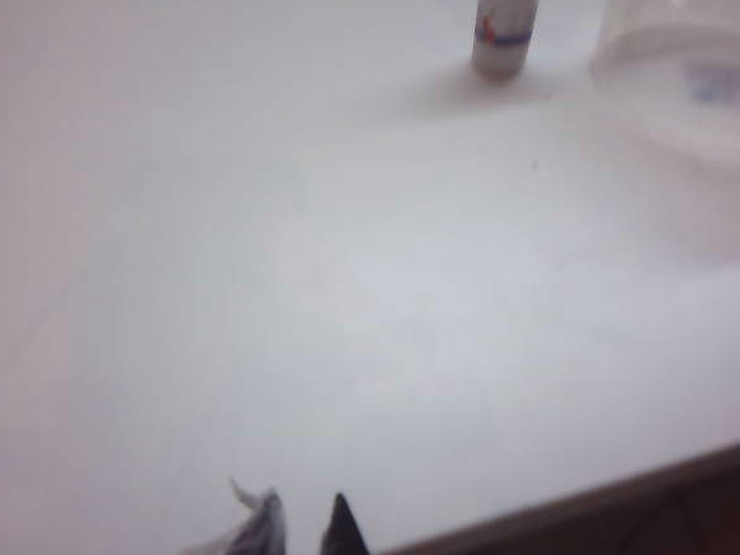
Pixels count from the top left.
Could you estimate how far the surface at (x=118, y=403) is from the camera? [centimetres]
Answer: 21.0cm.
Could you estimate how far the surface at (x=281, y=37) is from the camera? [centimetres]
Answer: 37.8cm.
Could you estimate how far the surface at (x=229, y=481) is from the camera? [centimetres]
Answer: 19.2cm.
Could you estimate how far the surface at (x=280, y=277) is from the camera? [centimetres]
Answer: 24.8cm.
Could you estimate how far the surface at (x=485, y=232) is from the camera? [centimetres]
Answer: 26.3cm.
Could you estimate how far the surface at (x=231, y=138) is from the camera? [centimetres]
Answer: 31.1cm.
